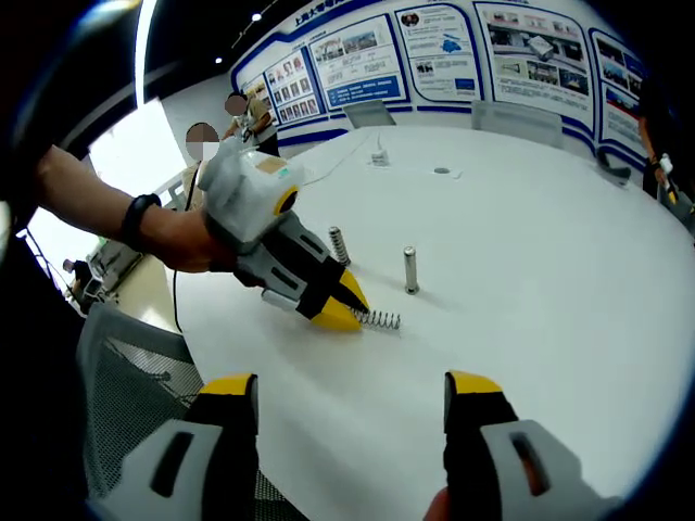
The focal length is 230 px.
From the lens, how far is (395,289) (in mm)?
257

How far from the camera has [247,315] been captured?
0.280 m

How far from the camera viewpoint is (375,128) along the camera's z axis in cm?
102.6

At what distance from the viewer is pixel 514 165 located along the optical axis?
1.455ft

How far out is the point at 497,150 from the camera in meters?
0.542

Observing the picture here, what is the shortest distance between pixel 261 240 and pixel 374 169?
0.449m

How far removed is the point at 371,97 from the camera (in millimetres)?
1982

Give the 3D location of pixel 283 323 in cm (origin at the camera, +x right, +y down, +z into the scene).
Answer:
(-8.0, 6.5, 25.6)

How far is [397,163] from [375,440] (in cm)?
59.2

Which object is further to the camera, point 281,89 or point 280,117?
point 280,117

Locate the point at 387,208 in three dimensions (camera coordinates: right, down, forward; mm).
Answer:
(62, -106, 390)

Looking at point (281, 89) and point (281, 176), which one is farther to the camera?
point (281, 89)

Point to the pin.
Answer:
(411,268)

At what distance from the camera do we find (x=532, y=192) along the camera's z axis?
1.116 feet

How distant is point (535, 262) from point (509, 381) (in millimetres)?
168

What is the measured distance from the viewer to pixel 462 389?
0.070 m

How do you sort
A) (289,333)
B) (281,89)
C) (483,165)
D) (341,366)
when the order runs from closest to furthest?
(341,366)
(289,333)
(483,165)
(281,89)

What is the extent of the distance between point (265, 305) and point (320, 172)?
1.585ft
